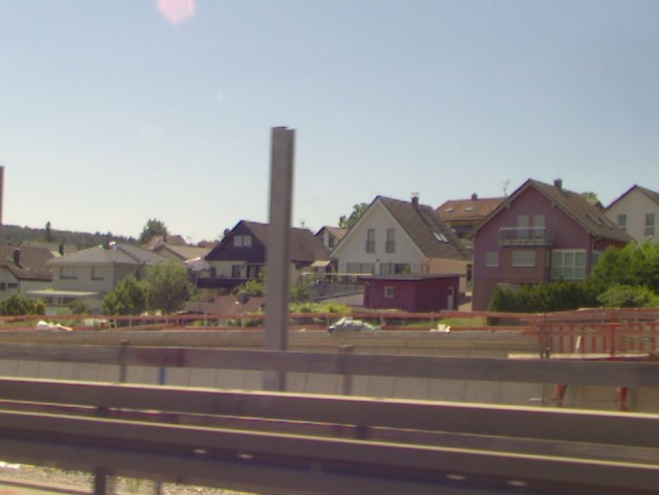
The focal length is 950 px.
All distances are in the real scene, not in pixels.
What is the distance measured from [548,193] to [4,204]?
2716 inches

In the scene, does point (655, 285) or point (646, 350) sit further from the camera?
point (655, 285)

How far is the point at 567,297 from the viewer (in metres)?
62.0

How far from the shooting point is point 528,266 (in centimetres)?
7846

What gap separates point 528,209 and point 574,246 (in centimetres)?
485

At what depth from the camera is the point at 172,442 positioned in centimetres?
587

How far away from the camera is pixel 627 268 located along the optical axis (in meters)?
69.0

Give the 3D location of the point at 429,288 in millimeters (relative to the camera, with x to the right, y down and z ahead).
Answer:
(7398, 3005, 73313)

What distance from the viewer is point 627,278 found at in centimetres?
6777

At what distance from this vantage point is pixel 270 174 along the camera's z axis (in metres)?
11.5

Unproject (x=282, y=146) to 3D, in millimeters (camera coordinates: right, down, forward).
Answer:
(-601, -1168, 11618)

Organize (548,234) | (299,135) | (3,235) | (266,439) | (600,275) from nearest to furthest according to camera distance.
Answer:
(266,439), (299,135), (3,235), (600,275), (548,234)

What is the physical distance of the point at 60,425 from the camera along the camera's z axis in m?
6.30

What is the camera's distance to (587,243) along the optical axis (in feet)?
253

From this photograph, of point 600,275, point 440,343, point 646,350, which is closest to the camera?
point 646,350

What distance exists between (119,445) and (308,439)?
1298 millimetres

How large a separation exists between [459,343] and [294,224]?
22163mm

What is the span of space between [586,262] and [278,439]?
74370 millimetres

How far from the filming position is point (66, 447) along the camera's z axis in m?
6.26

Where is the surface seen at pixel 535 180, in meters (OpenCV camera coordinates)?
(16.66, -5.20, 80.36)

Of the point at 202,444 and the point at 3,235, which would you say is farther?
the point at 3,235

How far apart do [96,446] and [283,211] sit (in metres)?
5.74

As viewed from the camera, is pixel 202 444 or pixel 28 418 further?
pixel 28 418
